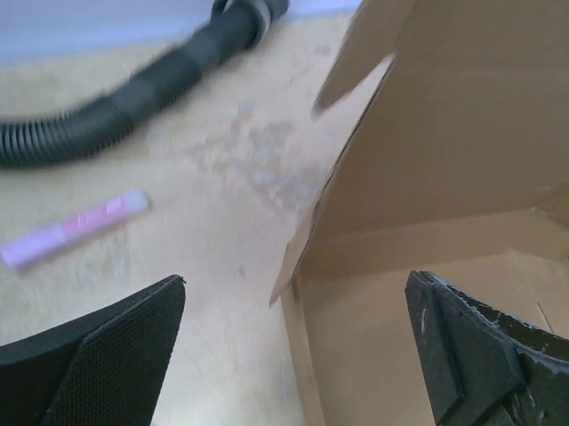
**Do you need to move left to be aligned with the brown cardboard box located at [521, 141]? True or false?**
False

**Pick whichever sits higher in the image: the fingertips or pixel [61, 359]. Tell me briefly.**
The fingertips are higher in the image.

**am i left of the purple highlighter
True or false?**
False

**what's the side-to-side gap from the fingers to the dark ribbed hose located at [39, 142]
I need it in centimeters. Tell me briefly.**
24.5 cm left, roughly.

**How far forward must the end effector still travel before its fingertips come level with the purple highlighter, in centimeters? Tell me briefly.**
Something like 11.8 cm.

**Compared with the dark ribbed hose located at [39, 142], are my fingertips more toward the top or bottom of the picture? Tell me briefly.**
The fingertips are closer to the bottom edge than the dark ribbed hose located at [39, 142].

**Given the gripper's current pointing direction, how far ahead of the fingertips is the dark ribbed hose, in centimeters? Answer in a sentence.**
That'd be 19.6 cm.

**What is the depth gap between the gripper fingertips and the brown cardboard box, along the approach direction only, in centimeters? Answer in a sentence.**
The brown cardboard box is 10.3 cm ahead.

